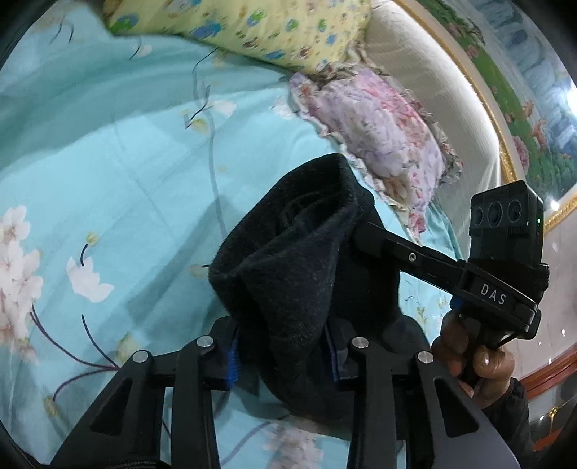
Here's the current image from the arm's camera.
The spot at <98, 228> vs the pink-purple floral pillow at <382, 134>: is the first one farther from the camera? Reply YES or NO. NO.
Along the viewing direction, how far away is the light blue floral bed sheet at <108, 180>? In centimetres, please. Its depth is about 9.7 centimetres.
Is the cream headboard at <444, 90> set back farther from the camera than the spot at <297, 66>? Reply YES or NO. YES.
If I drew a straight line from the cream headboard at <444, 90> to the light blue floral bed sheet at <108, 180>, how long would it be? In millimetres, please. About 667 millimetres apart.
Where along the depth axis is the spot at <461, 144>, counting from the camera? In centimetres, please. 42.2 centimetres from the camera.
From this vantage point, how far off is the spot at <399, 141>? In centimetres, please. The camera is 39.2 centimetres from the spot at <399, 141>.
